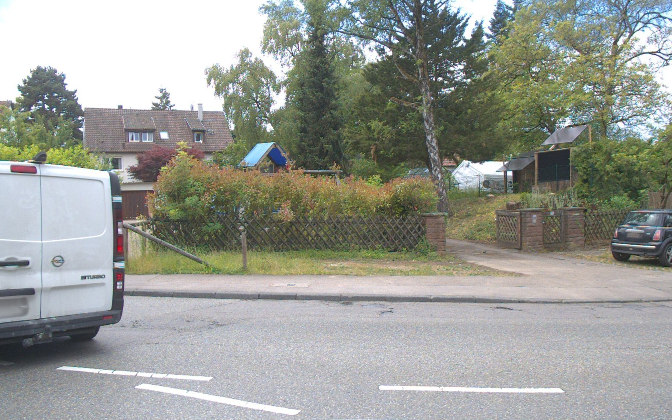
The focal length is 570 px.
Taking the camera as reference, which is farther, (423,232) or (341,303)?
(423,232)

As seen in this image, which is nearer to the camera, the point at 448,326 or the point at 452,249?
the point at 448,326

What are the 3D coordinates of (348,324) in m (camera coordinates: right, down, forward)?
(0.17, 1.51, 7.99)

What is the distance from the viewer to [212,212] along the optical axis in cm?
1548

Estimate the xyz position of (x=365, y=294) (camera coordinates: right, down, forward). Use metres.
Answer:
(0.53, 1.43, 10.25)

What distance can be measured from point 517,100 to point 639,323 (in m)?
22.7

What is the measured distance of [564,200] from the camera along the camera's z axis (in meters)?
21.4

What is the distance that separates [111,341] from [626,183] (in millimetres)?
21069

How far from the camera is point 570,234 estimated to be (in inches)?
699

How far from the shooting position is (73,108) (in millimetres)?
71453

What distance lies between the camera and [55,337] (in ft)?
17.5

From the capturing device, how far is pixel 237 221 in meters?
15.0

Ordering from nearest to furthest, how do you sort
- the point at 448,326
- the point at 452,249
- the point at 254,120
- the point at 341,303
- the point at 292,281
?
1. the point at 448,326
2. the point at 341,303
3. the point at 292,281
4. the point at 452,249
5. the point at 254,120

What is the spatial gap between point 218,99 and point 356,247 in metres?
29.5

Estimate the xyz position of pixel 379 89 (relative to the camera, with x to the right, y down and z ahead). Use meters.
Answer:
(1.95, -5.19, 25.88)

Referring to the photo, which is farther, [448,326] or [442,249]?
[442,249]

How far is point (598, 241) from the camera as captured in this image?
1826 centimetres

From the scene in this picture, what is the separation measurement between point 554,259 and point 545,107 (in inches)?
605

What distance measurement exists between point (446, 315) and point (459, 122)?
50.4 ft

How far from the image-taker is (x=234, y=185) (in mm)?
14992

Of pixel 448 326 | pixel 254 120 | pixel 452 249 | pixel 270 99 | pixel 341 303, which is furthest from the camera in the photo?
pixel 270 99

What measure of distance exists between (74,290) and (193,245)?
30.6 feet

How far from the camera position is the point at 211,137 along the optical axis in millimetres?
62289
